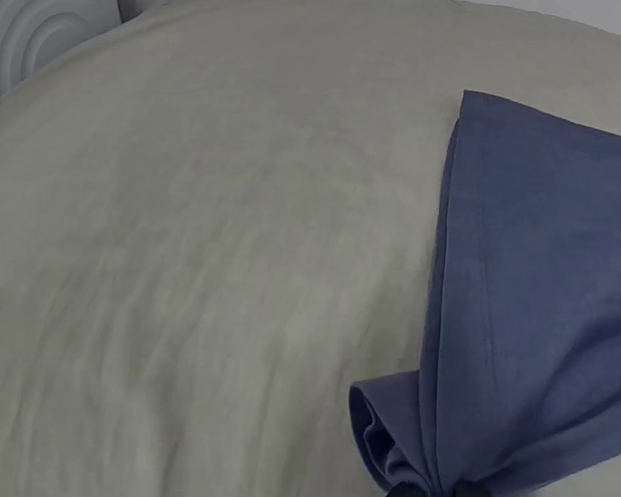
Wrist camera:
Pixel (218, 66) is at a depth of 43.3 cm.
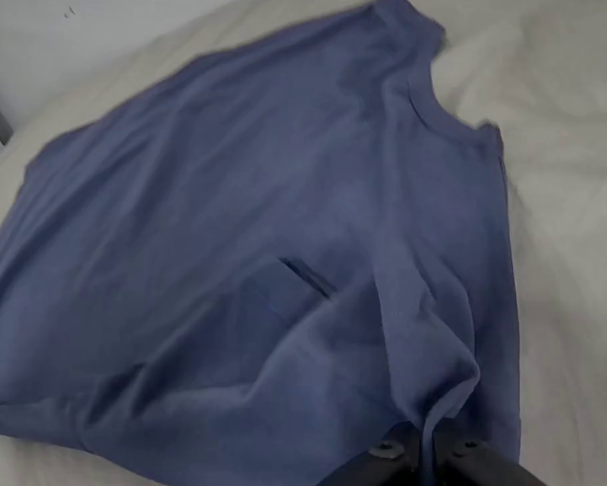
Pixel (330, 414) is at a depth of 13.8 cm.
